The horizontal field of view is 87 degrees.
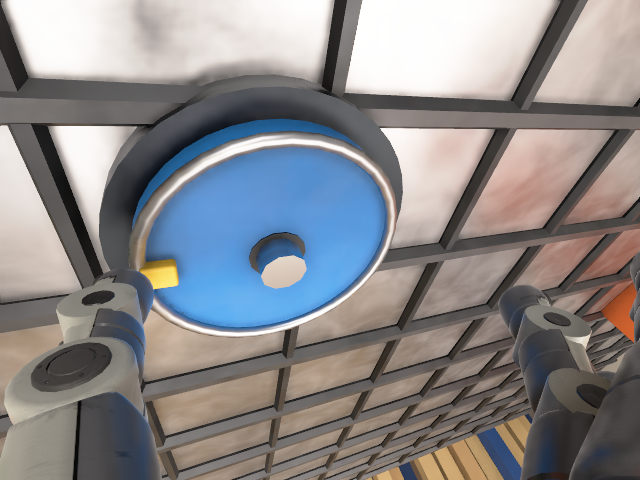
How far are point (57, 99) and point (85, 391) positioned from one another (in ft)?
0.39

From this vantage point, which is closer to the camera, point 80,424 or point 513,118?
point 80,424

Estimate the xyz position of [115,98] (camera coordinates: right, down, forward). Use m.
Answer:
(-0.088, -0.061, 0.144)

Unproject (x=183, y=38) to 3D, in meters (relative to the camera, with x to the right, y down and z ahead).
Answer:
(-0.060, -0.089, 0.148)

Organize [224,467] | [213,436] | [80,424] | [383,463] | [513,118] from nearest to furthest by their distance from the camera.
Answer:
[80,424], [513,118], [213,436], [224,467], [383,463]

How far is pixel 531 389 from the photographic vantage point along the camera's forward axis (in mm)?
106

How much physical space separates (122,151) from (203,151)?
45mm

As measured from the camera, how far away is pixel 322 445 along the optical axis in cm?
63.7

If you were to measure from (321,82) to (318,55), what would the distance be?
0.01 metres

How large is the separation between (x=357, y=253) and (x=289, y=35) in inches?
5.39

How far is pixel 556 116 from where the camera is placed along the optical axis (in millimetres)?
241

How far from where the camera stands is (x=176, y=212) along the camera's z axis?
0.17m

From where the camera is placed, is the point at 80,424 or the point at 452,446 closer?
the point at 80,424

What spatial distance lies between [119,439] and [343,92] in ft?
0.56

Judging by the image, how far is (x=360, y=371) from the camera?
0.46 metres

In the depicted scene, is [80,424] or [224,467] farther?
[224,467]

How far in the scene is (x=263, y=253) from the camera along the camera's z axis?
195 millimetres

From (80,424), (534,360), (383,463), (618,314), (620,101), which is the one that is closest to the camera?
(80,424)

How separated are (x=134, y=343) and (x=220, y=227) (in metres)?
0.08

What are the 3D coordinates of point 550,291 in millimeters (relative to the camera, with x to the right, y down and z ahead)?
(335, 75, 489)

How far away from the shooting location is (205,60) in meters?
0.16

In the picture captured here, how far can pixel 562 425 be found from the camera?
8.3 cm

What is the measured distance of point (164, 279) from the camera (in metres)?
0.18
